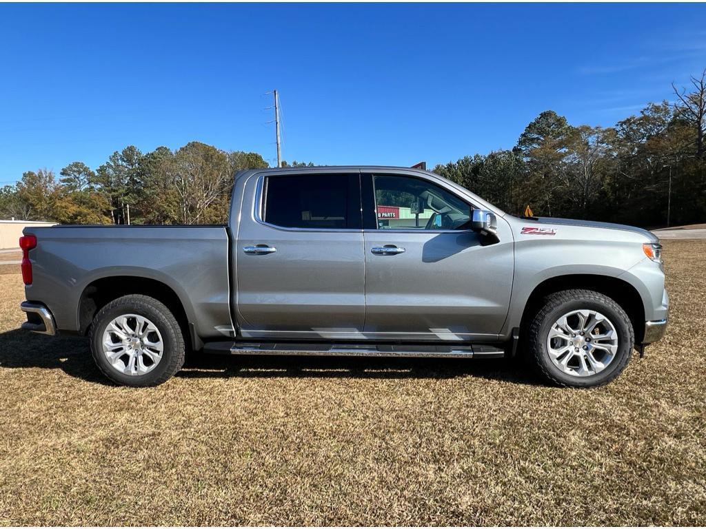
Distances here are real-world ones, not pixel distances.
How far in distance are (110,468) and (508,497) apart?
2.30 m

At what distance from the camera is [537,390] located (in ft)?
11.6

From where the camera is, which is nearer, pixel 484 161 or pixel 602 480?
pixel 602 480

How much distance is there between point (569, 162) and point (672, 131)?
999cm

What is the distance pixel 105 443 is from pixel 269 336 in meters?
1.41

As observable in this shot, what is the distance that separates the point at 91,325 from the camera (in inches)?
147

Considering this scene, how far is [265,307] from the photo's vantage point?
3.62 m

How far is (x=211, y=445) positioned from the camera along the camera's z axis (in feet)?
9.21

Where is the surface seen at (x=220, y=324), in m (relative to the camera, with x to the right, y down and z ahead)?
(-1.15, 0.53, 3.73)

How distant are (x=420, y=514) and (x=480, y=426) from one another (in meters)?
1.02

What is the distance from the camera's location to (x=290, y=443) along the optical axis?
2820mm

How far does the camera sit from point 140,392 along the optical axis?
3648 mm

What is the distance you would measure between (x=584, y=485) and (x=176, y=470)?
2.33m

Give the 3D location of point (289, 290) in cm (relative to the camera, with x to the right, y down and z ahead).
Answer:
(-53, 22, 359)

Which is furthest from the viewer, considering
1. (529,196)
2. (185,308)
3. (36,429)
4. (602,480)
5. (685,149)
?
(529,196)

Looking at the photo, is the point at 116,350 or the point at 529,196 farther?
the point at 529,196

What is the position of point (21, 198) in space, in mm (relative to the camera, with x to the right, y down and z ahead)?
(-47048, -9331, 60562)

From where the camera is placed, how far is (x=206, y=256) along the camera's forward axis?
3.61m

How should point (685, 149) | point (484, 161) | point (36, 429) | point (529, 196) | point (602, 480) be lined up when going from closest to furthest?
point (602, 480), point (36, 429), point (685, 149), point (529, 196), point (484, 161)

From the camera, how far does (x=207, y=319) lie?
12.2 ft

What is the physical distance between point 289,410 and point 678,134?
176 ft

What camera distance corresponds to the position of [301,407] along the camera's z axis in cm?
331

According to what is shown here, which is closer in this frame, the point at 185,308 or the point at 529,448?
the point at 529,448
